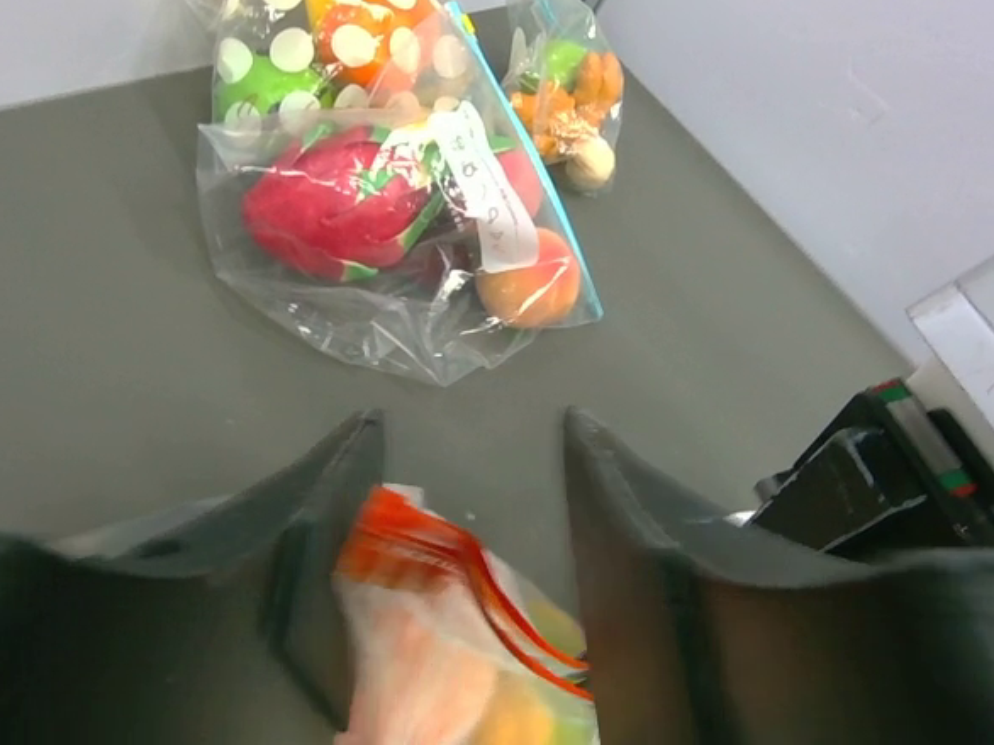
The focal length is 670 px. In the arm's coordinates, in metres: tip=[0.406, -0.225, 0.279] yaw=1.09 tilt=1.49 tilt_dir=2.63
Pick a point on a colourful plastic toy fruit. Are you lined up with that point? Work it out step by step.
Colourful plastic toy fruit: at (340, 218)
Where the gripper would land, going straight down: (304, 640)
Error right in the image ≈ -0.023 m (measured in the arm's xy plane; from this camera angle, the point appears right of the landing spot)
Error up in the image ≈ 0.223 m
Image right, in the arm's axes = (cos(yaw), sin(yaw)) = (cos(1.09), sin(1.09)) = (0.462, 0.887)
Image up, in the arm's axes = (-sin(yaw), cos(yaw)) = (-0.887, 0.462)
Move = error right * image right + error up * image up = -0.023 * (0.462, 0.887) + 0.223 * (-0.887, 0.462) = (-0.208, 0.083) m
New position = tip + move = (0.406, -0.225) + (-0.208, 0.083) = (0.198, -0.142) m
Distance to move = sqrt((-0.208)^2 + 0.083^2) = 0.224 m
Lined up (within 0.02 m)? 0.224 >= 0.02, so no
